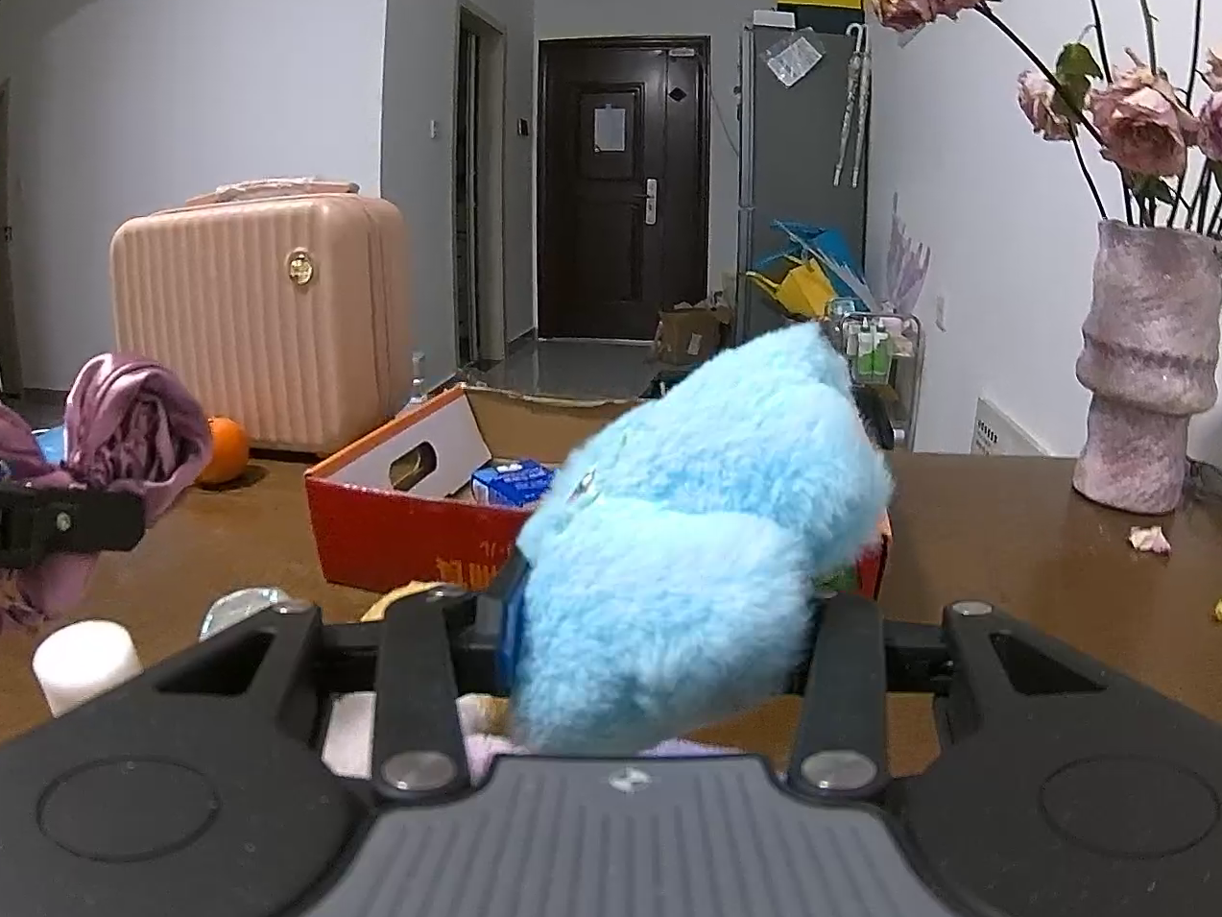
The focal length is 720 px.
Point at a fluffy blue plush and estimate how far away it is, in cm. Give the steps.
Position in the image: (676, 546)
Opposite edges: (524, 616), (885, 467)
Apparent size = sqrt((885 - 524)**2 + (616 - 467)**2) = 391 px
True size ~ 5.8 cm
Depth = focal length * true size / apparent size = 720 * 5.8 / 391 = 10.7 cm
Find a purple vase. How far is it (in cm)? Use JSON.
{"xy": [1156, 312], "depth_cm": 45.6}
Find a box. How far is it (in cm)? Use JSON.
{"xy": [388, 524], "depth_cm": 38.6}
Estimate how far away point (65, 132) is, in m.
2.827
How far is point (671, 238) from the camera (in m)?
4.877
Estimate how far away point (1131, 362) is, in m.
0.478
